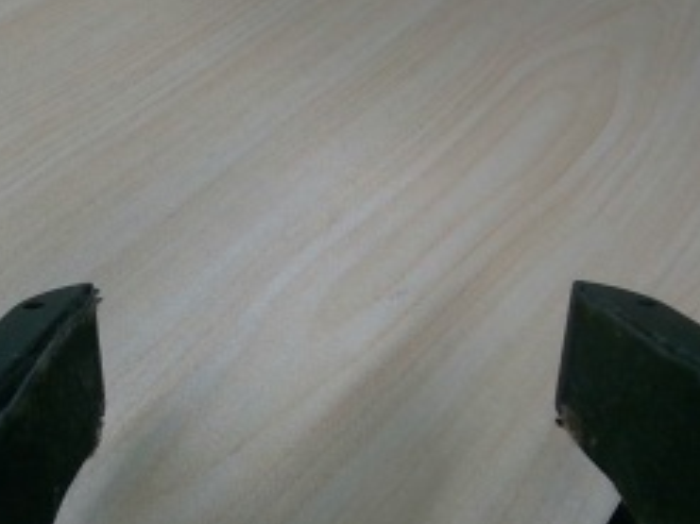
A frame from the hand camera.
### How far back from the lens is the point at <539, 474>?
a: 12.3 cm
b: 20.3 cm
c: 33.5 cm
a: 12.3 cm

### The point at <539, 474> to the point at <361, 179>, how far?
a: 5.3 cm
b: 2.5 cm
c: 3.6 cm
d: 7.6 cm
d: 7.6 cm

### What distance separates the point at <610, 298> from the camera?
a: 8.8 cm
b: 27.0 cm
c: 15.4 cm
a: 8.8 cm

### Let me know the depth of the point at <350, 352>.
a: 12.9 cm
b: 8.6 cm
a: 12.9 cm

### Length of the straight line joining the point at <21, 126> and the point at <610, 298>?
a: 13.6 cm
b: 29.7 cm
a: 13.6 cm

